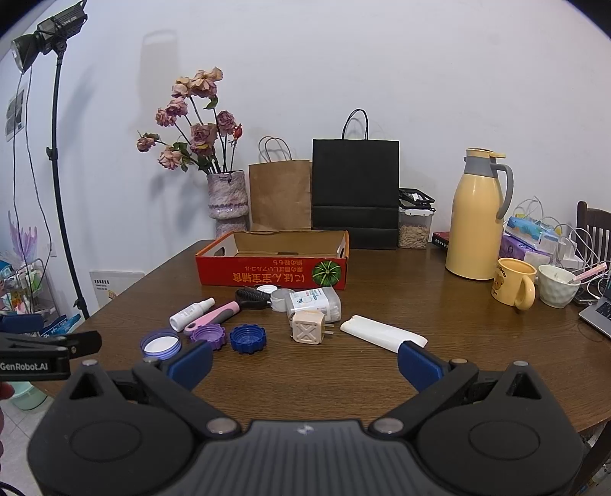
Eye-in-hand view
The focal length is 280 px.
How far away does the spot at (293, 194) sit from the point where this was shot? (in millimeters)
Approx. 854 millimeters

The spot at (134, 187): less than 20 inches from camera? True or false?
False

